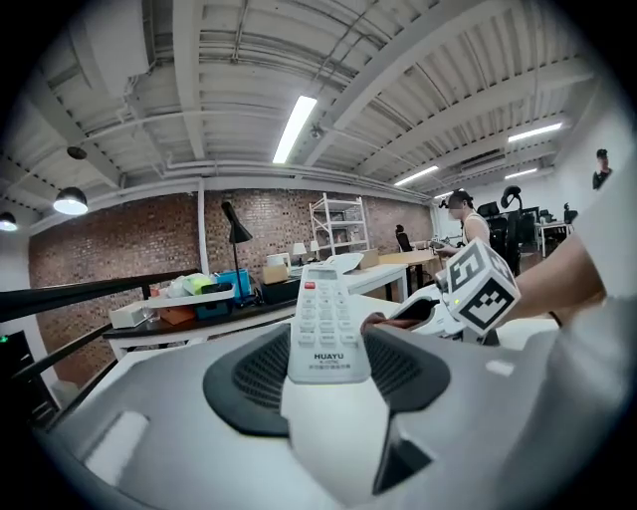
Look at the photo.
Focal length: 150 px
How far are the point at (362,147) and the point at (258,184) from each other, in cm? -> 231 cm
Where along the depth axis is the point at (202,214), counting from the camera, in cm? -> 216 cm
Would the point at (276,241) be more than 100 cm from the camera in this shot? Return a boolean. -> true
For this image, determine the depth of the point at (406,222). [cm] -> 491 cm
the point at (258,184) vs the point at (297,286), which is further away -> the point at (258,184)
What distance is there between the point at (202,214) and the point at (276,241), in cm? -> 142 cm
what is distance of the point at (362,147) to the camera
[cm] -> 277 cm
